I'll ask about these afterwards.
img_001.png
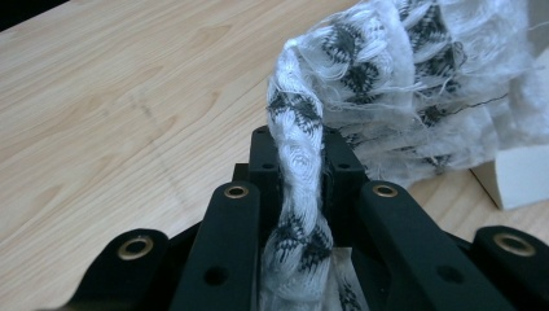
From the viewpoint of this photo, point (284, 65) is 9.3cm away.
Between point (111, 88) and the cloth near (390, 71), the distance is 20.6cm.
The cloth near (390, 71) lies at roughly 8.9cm from the camera.
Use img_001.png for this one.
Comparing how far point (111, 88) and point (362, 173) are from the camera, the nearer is point (362, 173).
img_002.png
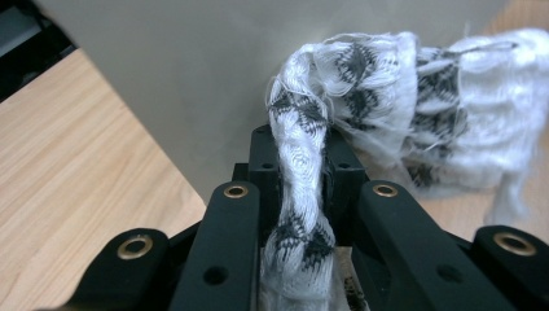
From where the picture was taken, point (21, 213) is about 22.9cm away.
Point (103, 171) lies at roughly 24.1cm from the camera.
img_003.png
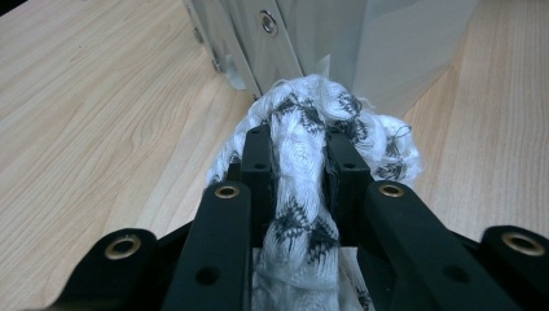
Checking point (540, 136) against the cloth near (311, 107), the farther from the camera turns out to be point (540, 136).
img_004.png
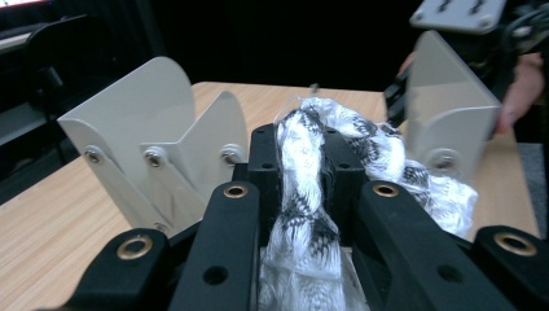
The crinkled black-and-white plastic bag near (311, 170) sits 8.7cm from the camera.
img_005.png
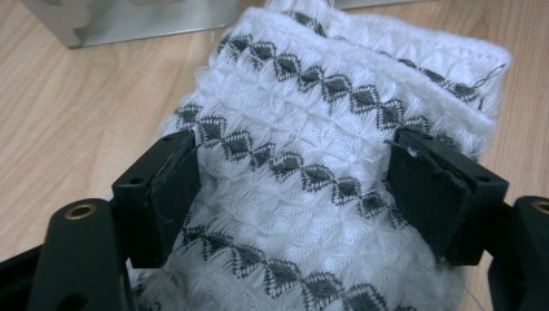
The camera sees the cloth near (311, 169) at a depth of 8.7cm.
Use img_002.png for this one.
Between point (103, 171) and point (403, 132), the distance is 24.2cm.
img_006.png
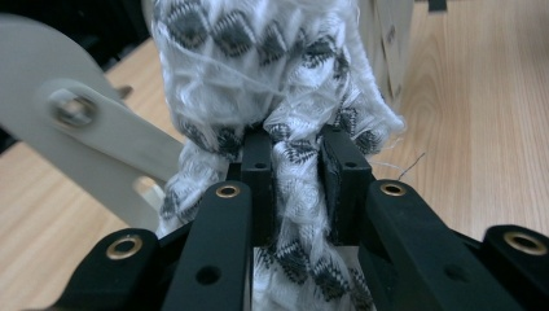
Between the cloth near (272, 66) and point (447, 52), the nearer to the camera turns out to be the cloth near (272, 66).
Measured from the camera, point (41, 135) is 13.1cm away.
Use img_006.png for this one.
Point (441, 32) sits 32.8cm from the camera.
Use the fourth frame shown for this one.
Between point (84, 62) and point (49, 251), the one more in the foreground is point (49, 251).
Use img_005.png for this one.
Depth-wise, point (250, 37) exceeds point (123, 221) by 4.2cm.
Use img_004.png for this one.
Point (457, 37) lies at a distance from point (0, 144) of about 208.5cm.
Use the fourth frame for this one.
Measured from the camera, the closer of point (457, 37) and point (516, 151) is point (457, 37).
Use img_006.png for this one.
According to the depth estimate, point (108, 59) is 165.4cm from the camera.
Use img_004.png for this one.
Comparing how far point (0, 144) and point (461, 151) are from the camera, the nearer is point (461, 151).
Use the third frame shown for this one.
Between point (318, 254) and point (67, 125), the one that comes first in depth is point (318, 254).
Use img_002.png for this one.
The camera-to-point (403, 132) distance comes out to 9.4cm.
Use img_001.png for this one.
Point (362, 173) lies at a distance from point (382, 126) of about 2.9cm.
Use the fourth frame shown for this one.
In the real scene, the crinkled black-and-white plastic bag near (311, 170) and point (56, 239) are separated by 35.8cm, point to point.
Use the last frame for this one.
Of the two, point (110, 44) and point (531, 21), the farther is point (110, 44).
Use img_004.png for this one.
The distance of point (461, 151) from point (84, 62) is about 210.7cm.
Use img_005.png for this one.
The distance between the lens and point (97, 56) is 13.7cm.
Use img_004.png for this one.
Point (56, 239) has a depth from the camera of 31.7cm.
